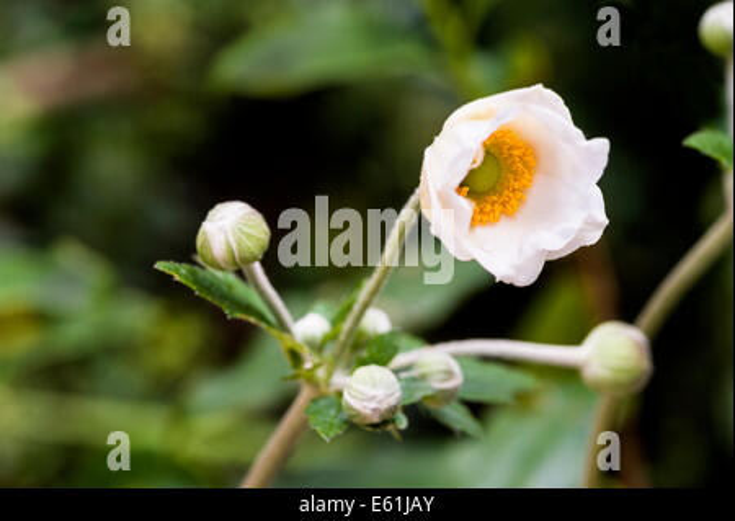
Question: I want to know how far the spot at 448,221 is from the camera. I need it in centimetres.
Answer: about 30.2 centimeters

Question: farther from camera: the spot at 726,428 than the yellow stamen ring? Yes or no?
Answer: yes

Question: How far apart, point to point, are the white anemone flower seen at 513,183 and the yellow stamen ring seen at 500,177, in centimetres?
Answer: about 0.4 centimeters

